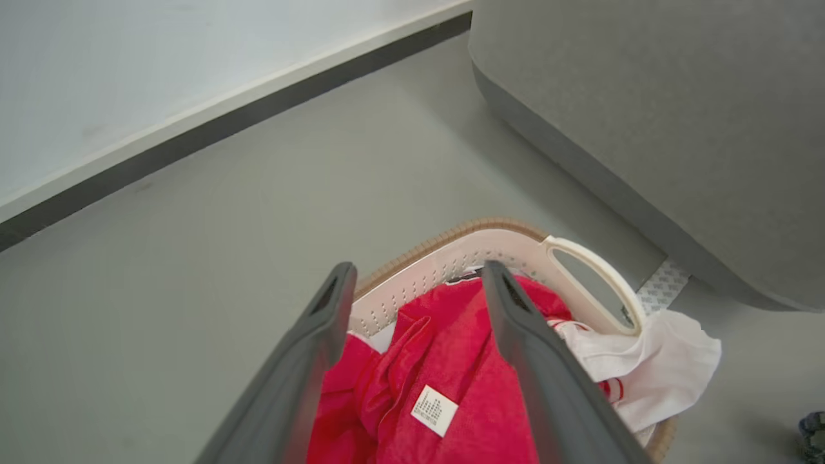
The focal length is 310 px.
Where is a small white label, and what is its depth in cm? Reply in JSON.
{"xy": [435, 408], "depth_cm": 25.8}
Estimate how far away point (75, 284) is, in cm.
43.2
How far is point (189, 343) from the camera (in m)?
0.397
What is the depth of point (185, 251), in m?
0.459
